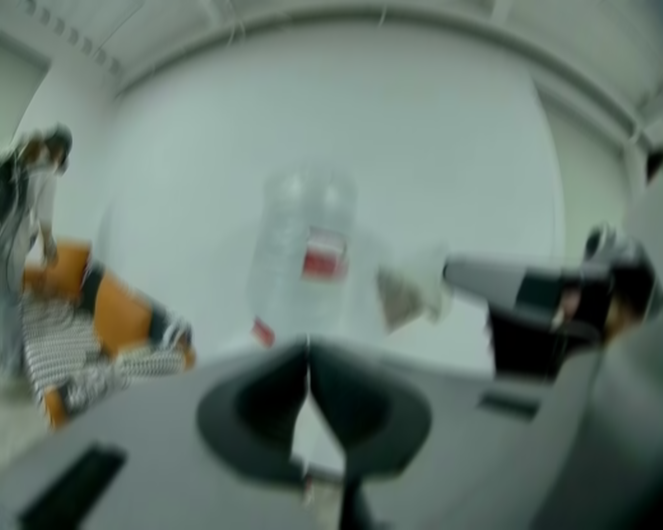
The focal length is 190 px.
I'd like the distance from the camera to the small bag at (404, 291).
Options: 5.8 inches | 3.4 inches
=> 5.8 inches
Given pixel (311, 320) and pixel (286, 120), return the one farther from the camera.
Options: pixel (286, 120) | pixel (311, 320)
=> pixel (286, 120)
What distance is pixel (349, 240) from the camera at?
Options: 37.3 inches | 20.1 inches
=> 20.1 inches
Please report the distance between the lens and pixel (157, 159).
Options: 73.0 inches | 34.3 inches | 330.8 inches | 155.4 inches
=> 34.3 inches
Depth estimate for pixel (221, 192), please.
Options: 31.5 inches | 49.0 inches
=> 31.5 inches
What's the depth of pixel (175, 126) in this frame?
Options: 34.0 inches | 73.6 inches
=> 34.0 inches
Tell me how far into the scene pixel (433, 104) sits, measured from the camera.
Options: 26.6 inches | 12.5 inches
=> 26.6 inches
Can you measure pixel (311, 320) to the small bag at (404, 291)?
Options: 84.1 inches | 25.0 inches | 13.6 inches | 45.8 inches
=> 13.6 inches
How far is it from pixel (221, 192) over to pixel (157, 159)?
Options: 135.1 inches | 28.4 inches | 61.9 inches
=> 28.4 inches
